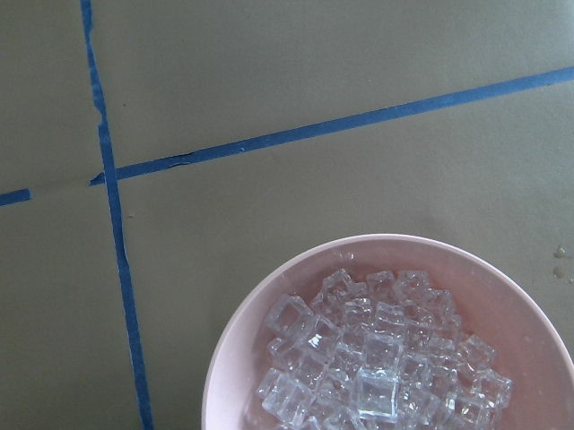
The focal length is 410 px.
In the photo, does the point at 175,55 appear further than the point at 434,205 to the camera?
Yes

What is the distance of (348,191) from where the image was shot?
33.4 centimetres

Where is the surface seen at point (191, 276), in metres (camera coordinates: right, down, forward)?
(-0.079, 0.051, 0.338)

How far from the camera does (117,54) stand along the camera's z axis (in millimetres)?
361

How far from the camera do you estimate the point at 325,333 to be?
285 millimetres

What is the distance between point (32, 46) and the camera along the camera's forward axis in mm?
368

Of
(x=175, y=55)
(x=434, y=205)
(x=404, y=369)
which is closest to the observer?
(x=404, y=369)

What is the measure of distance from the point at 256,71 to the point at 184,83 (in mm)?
62

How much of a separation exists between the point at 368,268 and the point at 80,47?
1.022 feet

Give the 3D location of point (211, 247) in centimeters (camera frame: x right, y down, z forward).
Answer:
(-6.3, 2.8, 33.8)

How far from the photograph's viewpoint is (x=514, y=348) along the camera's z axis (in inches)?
10.12

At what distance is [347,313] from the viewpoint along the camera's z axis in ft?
0.941

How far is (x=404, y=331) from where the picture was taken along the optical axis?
0.280 meters

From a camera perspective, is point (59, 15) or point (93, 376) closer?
point (93, 376)

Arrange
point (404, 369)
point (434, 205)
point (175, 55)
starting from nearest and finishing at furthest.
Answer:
point (404, 369), point (434, 205), point (175, 55)

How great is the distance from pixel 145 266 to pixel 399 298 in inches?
7.96

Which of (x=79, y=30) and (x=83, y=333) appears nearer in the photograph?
(x=83, y=333)

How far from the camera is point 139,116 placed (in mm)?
354

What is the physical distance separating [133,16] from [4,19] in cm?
12.2

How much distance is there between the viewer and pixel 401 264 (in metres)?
0.276

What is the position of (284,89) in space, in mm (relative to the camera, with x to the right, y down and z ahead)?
(-3, -104, 346)

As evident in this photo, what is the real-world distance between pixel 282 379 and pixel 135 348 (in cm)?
13.2

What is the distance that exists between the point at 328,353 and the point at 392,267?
0.073m
